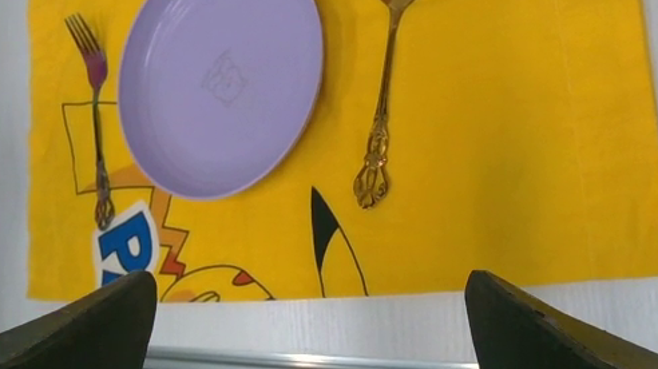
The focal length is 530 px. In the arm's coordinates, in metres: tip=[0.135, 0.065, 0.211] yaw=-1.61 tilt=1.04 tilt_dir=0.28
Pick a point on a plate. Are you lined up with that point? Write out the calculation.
Plate: pixel (222, 68)
Going straight down, the gripper lands at: (466, 265)
Error right in the image: about -0.189 m
Error up in the image: about 0.156 m
Image right, in the arm's axes = (cos(yaw), sin(yaw)) = (cos(-1.61), sin(-1.61)) = (-0.039, -0.999)
Image up, in the arm's axes = (-sin(yaw), cos(yaw)) = (0.999, -0.039)
Move = error right * image right + error up * image up = -0.189 * (-0.039, -0.999) + 0.156 * (0.999, -0.039) = (0.163, 0.183) m
Target = tip + move = (0.135, 0.065) + (0.163, 0.183) = (0.298, 0.248) m
Length of the move = sqrt(0.163^2 + 0.183^2) = 0.245 m
Lined up (within 0.02 m)? 0.245 >= 0.02, so no
